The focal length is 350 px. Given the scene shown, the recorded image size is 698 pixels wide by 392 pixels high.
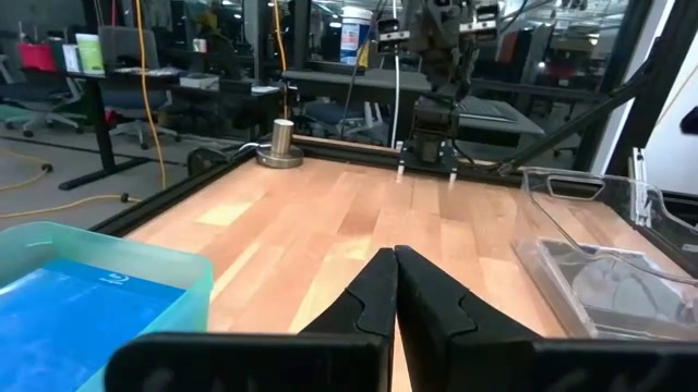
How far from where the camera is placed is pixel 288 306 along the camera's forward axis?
340mm

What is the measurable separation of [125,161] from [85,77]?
108.6 cm

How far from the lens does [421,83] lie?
1093 millimetres

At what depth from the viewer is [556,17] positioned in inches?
124.76

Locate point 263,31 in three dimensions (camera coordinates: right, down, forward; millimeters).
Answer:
(-810, -1541, 3202)

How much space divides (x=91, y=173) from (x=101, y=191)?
36.4cm

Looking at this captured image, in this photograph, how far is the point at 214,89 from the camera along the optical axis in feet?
6.62

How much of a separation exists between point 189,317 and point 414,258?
8.83 inches

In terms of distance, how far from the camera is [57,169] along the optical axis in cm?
279.9

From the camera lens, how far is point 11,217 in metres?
2.05

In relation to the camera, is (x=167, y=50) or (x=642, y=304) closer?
(x=642, y=304)

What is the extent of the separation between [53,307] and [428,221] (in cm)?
44.5

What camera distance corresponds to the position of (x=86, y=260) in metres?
0.32

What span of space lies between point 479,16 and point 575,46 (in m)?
3.46

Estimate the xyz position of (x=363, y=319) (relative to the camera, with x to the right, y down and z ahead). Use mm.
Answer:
(2, 21, 61)

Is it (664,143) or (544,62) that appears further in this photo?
(544,62)

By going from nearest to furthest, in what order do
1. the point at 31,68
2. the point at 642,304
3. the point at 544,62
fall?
the point at 642,304 < the point at 31,68 < the point at 544,62

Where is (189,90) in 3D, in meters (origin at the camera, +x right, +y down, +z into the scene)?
(-0.942, -0.629, 2.029)

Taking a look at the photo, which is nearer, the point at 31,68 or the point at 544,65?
the point at 31,68

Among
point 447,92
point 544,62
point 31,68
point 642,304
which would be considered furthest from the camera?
point 544,62

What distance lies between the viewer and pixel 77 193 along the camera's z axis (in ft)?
8.04

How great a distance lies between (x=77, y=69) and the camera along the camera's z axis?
2158 millimetres

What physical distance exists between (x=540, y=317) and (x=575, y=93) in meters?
3.61
